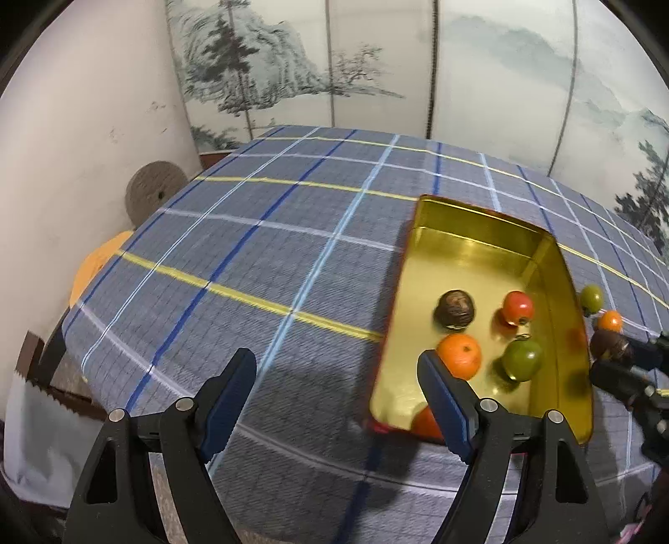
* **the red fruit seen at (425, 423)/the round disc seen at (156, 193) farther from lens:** The round disc.
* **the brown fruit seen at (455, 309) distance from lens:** 194 mm.
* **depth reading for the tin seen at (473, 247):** 267 mm.
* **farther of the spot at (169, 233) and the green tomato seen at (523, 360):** The spot at (169, 233).
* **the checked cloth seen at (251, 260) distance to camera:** 270 mm.
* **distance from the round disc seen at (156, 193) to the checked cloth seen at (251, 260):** 1434 mm.
